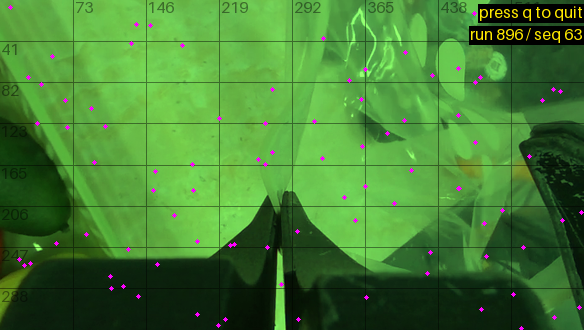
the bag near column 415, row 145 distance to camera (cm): 38.0
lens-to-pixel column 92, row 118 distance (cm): 27.7
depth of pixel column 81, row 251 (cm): 26.6
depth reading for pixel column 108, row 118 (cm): 28.3
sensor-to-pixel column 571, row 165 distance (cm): 10.8
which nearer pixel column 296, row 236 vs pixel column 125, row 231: pixel column 296, row 236
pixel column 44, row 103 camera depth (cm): 26.0
